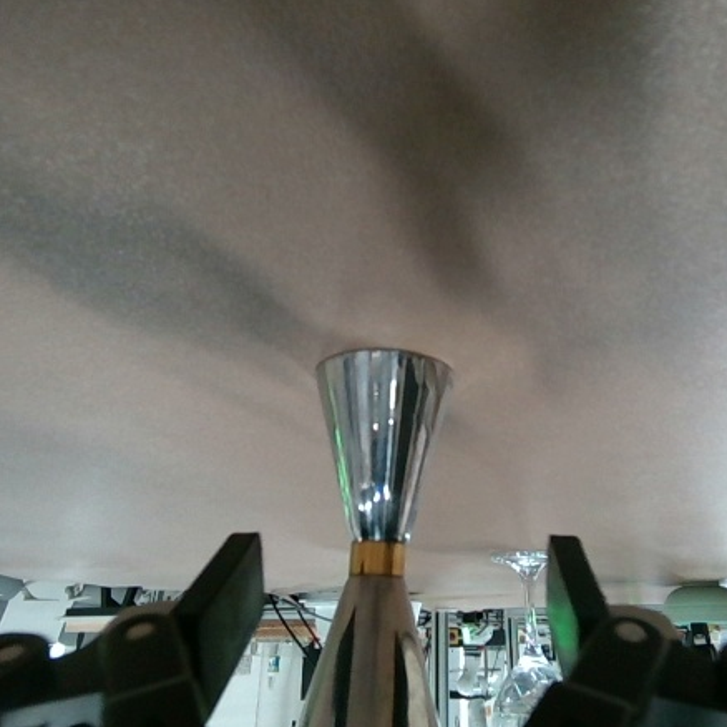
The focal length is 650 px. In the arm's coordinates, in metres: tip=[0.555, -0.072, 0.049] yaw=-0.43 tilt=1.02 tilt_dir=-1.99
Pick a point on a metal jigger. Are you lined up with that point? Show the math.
Metal jigger: at (380, 394)
Spot straight below the gripper: (403, 583)
Gap right in the picture ≈ -0.004 m
Gap up in the picture ≈ 0.019 m
Picture right, in the arm's axes = (cos(yaw), sin(yaw)) = (cos(-0.43), sin(-0.43)) = (0.909, -0.417)
Picture up, in the arm's axes = (-sin(yaw), cos(yaw)) = (0.417, 0.909)
Move = gap right * picture right + gap up * picture up = -0.004 * (0.909, -0.417) + 0.019 * (0.417, 0.909) = (0.004, 0.019) m
Goal = tip + move = (0.555, -0.072) + (0.004, 0.019) = (0.559, -0.053) m
Length of the move = sqrt(0.004^2 + 0.019^2) = 0.019 m
Lined up (within 0.02 m)? 0.019 < 0.02, so yes
